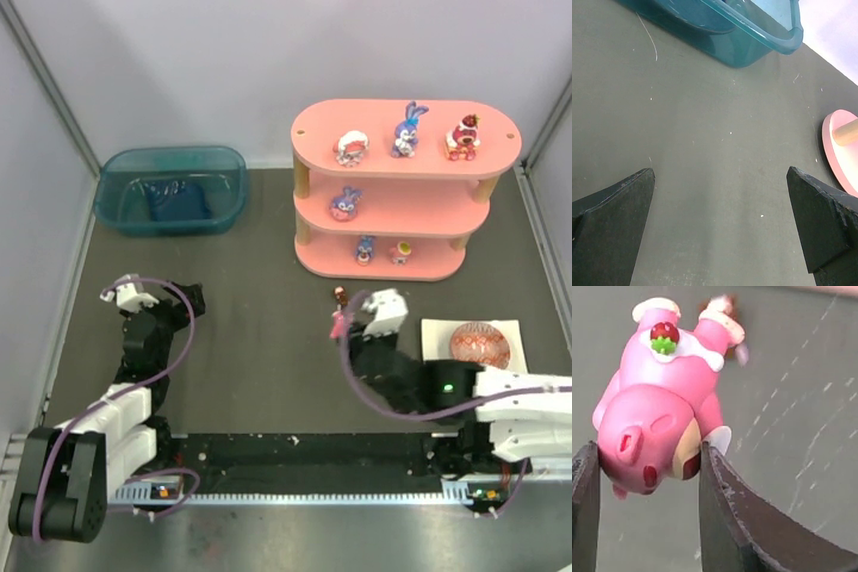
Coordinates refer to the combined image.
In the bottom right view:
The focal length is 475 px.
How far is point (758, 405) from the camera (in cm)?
34.5
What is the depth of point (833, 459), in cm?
31.8
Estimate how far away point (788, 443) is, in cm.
32.9
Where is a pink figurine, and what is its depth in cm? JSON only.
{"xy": [659, 381], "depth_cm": 14.5}
